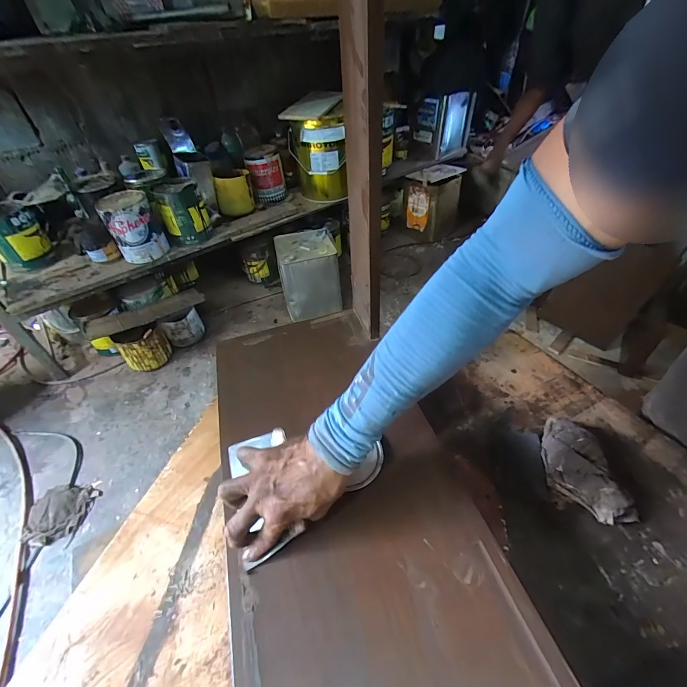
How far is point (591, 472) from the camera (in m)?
0.501
